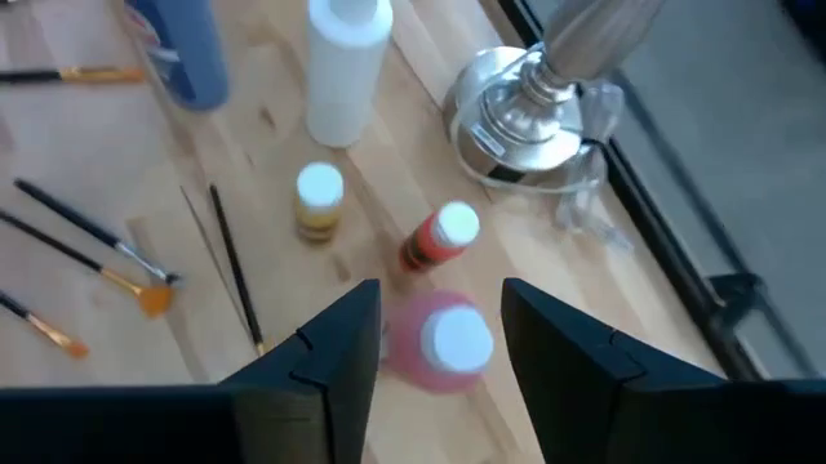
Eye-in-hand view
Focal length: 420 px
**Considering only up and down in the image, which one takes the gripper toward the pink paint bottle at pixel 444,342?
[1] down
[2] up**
1

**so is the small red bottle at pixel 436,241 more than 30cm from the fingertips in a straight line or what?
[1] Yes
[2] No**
2

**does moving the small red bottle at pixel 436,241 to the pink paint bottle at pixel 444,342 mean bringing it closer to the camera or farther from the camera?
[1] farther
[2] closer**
2

